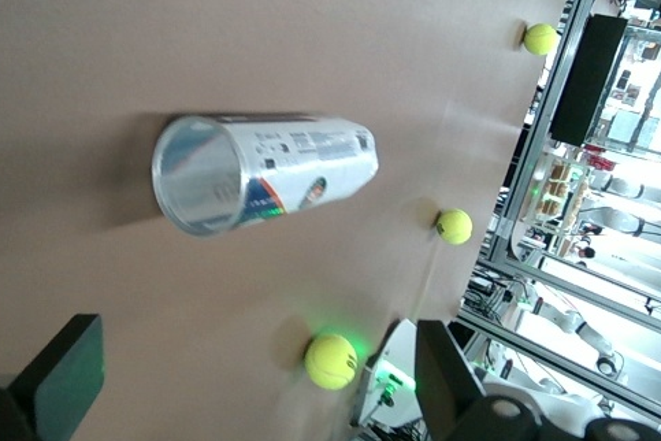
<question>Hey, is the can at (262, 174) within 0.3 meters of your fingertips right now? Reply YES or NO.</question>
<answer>YES</answer>
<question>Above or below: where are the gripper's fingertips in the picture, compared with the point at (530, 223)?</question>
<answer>below</answer>
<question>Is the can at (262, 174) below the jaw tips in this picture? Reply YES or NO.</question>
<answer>NO</answer>
